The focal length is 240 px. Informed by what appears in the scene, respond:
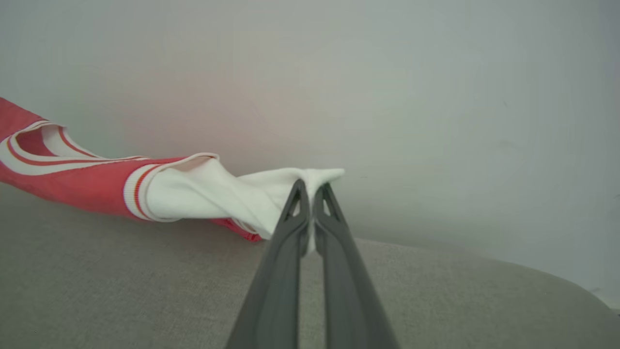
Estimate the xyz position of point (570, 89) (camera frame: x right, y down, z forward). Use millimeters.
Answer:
(296, -93, 250)

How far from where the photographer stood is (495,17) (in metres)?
0.221

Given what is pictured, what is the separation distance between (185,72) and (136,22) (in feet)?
0.245

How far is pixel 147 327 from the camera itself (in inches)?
7.19

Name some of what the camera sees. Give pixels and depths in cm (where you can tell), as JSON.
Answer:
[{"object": "pale wall", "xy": [387, 73], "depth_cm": 27.0}, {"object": "garment", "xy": [87, 189]}]

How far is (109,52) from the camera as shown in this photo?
0.985 feet

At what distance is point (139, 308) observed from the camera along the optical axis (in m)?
0.194

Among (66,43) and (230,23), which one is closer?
(230,23)

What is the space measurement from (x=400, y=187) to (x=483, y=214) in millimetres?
150

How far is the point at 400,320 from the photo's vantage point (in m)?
0.198

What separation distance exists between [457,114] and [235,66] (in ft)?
0.918

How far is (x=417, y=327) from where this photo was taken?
0.635 feet

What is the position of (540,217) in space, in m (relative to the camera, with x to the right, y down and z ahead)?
(0.379, 0.074, 0.369)

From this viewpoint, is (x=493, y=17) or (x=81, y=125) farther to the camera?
(x=81, y=125)

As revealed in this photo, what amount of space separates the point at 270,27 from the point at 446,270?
32.2 cm

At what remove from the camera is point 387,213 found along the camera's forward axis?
0.414 meters

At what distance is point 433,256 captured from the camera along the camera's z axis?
258 millimetres

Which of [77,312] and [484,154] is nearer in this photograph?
[77,312]
